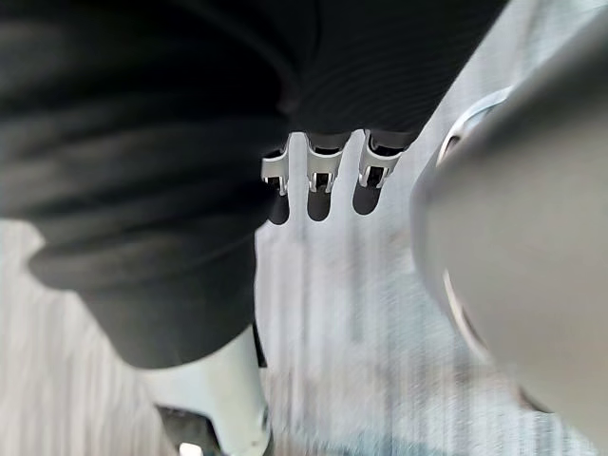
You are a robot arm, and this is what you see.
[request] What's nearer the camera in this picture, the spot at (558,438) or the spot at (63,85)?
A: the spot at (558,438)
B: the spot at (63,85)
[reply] B: the spot at (63,85)
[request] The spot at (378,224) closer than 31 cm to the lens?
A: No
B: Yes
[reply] A: No
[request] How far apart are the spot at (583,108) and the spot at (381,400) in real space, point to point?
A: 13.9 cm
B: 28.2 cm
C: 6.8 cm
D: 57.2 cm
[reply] D: 57.2 cm
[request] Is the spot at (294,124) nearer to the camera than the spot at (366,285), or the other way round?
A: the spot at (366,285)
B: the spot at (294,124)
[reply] B: the spot at (294,124)
